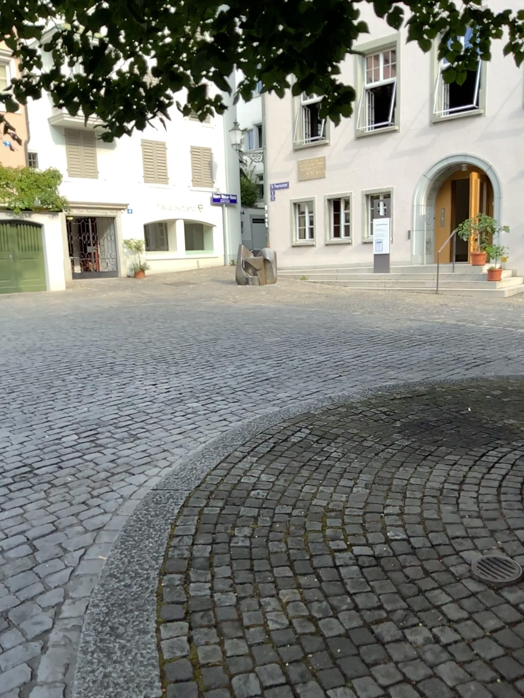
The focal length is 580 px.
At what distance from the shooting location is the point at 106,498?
11.2 ft

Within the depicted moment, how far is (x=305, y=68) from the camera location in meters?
3.73

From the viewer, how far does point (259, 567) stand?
99.1 inches

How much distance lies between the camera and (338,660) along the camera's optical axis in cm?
196

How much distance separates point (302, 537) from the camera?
277 cm

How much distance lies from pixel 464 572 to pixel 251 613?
93cm

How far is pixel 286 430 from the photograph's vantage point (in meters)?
4.32

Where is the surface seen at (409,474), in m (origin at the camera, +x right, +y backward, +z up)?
(0.88, -3.47, -0.77)

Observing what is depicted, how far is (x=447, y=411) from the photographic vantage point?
15.5 feet

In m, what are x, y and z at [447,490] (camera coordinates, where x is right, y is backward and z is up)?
(1.02, -3.21, -0.80)

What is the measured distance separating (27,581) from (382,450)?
2.29 metres

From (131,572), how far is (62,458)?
6.17 feet

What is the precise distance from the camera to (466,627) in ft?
6.92

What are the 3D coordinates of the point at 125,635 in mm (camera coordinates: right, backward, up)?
(-492, -2068, -1033)

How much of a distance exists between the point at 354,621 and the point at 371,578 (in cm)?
30

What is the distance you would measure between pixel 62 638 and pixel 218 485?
129 centimetres

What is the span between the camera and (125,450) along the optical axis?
4219 millimetres
